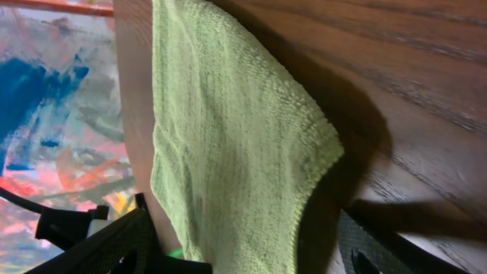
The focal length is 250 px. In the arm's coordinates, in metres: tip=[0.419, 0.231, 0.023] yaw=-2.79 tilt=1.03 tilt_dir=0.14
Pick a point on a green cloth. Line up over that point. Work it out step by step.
Green cloth: pixel (247, 147)
Where the gripper would land: (306, 202)
Offset right in the picture ≈ -0.041 m
Offset up in the picture ≈ 0.017 m
Picture right, in the arm's axes = (cos(yaw), sin(yaw)) = (cos(-2.79), sin(-2.79)) = (-0.939, -0.344)
Picture up, in the arm's axes = (-sin(yaw), cos(yaw)) = (0.344, -0.939)
Move = offset right × picture right + offset up × picture up = -0.041 × (-0.939, -0.344) + 0.017 × (0.344, -0.939) = (0.044, -0.002) m
Target = tip + move = (0.419, 0.231) + (0.044, -0.002) = (0.463, 0.229) m
Length of the move = √(0.044² + (-0.002)²) = 0.044 m
Already lined up (within 0.02 m)? 0.044 ≥ 0.02, so no
